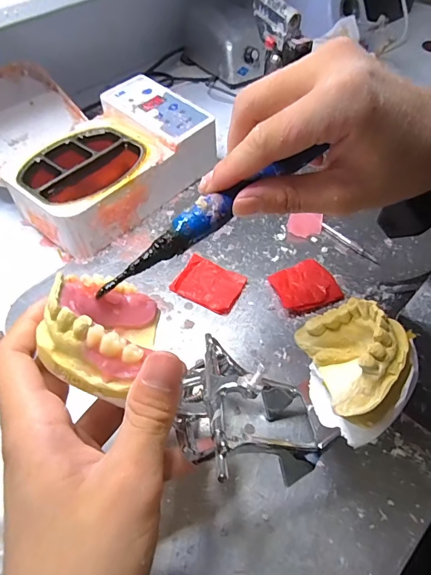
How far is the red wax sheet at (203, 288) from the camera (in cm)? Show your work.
Endpoints: (181, 271), (238, 298)
Actual size ≈ 5.3 cm
Apparent size = √((238 − 181)² + (298 − 271)²) = 63 px
Focal length ≈ 400 px
Distance = focal length × actual size / apparent size = 400 × 5.3 / 63 = 33.7 cm
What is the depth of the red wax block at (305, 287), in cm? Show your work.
Endpoints: (279, 298), (332, 275)
Actual size ≈ 4.8 cm
Apparent size = √((332 − 279)² + (298 − 275)²) = 58 px
Distance = focal length × actual size / apparent size = 400 × 4.8 / 58 = 33.1 cm
